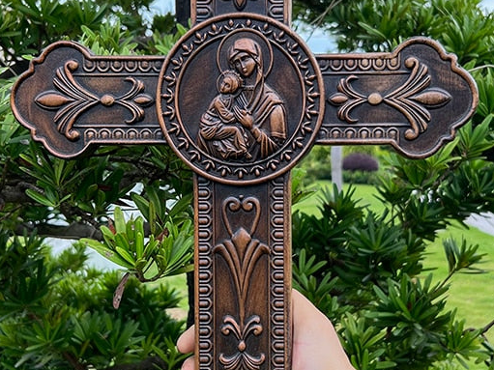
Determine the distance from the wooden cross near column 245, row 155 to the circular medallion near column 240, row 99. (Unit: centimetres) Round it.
4 centimeters
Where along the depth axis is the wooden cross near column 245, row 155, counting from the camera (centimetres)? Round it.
68 centimeters
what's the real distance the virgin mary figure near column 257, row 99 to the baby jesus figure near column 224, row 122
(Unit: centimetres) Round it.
3 centimeters
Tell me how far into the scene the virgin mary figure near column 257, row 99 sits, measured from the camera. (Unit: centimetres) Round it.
68 centimeters
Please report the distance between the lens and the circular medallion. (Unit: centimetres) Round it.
68 centimeters
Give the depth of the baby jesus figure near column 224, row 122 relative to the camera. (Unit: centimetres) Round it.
68 centimeters
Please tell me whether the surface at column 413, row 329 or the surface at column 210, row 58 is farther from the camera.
the surface at column 413, row 329
